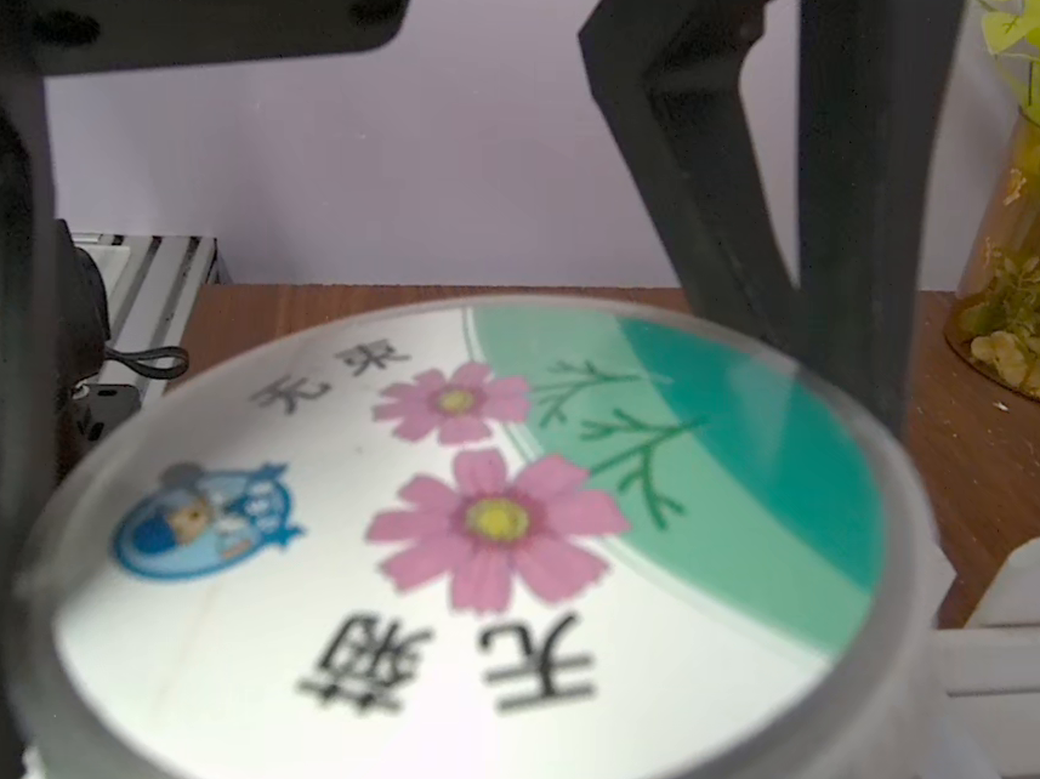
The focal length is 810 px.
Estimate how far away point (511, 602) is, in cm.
6.3
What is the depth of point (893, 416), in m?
0.093
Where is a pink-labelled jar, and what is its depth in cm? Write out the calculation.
Position in the image: (472, 674)
Edges: (16, 693), (931, 693)
Span in the image = 931 − 16 = 915 px
Actual span ≈ 7.0 cm
Distance = focal length × actual span ÷ span in the image = 810 × 7.0 ÷ 915 = 6.2 cm
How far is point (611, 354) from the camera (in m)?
0.092
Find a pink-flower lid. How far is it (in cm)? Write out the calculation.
Position in the image: (479, 552)
Edges: (54, 636), (883, 493)
Span in the image = √((883 − 54)² + (636 − 493)²) = 841 px
Actual span ≈ 7.1 cm
Distance = focal length × actual span ÷ span in the image = 810 × 7.1 ÷ 841 = 6.8 cm
